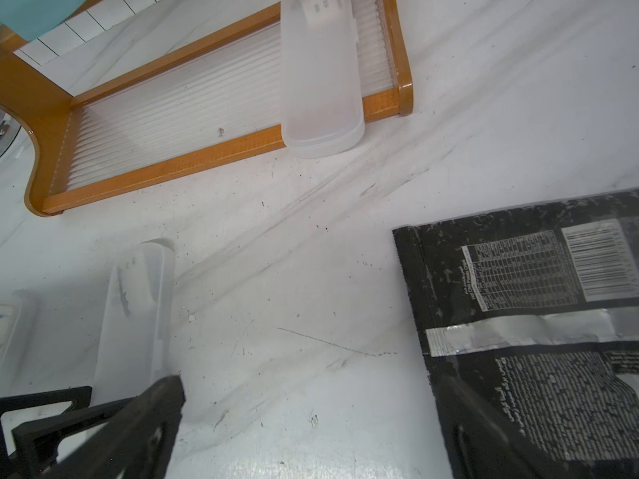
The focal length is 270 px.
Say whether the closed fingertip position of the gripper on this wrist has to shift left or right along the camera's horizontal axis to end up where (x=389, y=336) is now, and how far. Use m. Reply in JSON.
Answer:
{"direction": "right", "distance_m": 0.056}

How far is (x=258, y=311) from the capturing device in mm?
242

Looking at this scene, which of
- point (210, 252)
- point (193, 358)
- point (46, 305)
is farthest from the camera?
point (46, 305)

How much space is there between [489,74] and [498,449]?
269mm

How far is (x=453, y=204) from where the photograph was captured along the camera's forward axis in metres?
0.22

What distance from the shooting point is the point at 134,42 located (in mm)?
435

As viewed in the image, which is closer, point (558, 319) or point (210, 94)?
point (558, 319)

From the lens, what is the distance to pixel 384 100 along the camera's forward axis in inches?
9.28

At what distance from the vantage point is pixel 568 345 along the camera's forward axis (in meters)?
0.16

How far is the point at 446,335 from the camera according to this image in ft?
0.61

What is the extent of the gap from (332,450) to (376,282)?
0.12 m

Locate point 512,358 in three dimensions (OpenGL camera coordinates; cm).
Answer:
(11.7, -6.7, -16.7)

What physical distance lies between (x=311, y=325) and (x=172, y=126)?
0.963 ft

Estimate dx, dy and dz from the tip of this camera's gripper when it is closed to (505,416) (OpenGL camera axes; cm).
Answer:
(10.9, -4.4, -6.2)

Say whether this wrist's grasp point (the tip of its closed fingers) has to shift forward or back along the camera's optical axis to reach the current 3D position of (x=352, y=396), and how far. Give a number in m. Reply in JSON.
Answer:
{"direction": "forward", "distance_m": 0.108}

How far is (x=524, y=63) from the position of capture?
0.762 feet

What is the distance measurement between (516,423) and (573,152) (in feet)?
0.60

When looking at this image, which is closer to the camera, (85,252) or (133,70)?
(85,252)

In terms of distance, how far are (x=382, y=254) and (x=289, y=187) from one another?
0.11 m

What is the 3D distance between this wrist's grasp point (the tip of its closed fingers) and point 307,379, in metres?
0.13

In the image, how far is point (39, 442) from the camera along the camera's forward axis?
151 millimetres

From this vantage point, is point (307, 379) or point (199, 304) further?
point (199, 304)

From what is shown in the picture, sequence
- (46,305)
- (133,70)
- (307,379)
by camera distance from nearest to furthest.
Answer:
(307,379), (46,305), (133,70)

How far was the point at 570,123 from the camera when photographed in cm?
21.1

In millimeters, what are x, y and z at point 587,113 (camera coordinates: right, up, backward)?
(203, 89, -210)

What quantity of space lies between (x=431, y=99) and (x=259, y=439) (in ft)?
1.01

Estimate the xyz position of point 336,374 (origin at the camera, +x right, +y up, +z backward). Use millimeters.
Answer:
(13, -98, -211)
